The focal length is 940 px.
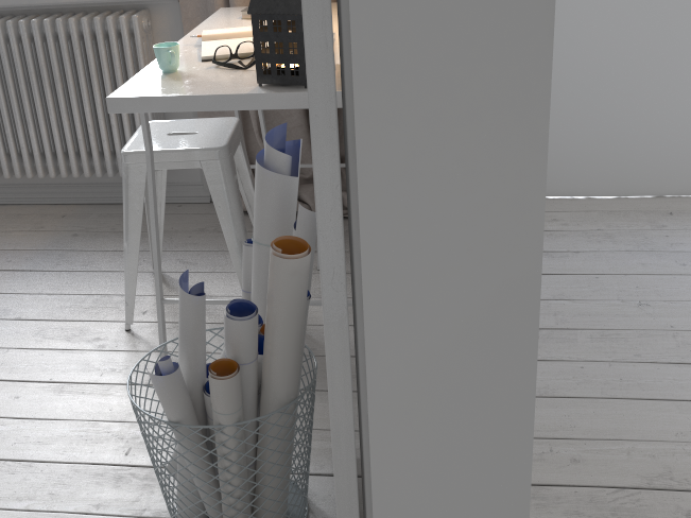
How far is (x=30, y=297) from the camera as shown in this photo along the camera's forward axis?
2980 mm

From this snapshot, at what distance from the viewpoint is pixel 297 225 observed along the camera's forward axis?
1723mm

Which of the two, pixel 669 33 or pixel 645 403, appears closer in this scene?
pixel 645 403

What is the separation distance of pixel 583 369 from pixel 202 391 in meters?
1.12

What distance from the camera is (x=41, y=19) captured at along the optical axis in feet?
11.1

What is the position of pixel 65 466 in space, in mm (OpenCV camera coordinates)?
(-654, 484, 2148)

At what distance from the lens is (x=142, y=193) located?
103 inches

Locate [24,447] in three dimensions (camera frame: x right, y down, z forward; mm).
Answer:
(-774, 455, 2221)

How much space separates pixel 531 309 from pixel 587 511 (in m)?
0.90

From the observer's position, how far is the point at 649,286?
9.31ft

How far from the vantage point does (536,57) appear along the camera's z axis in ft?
3.52

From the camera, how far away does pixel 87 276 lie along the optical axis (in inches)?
122

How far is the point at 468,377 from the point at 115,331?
171 cm

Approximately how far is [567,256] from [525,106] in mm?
2032

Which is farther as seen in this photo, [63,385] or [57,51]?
[57,51]

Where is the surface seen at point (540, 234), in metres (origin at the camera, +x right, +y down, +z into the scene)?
(0.24, -0.03, 1.16)

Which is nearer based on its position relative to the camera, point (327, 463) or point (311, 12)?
point (311, 12)

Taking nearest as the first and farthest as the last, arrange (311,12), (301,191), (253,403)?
(311,12) < (253,403) < (301,191)

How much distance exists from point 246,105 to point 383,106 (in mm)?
1014

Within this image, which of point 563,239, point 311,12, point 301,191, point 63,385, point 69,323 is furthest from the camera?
point 301,191

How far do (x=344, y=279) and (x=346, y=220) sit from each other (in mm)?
2212

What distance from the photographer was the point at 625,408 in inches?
89.3

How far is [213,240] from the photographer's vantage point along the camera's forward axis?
333cm
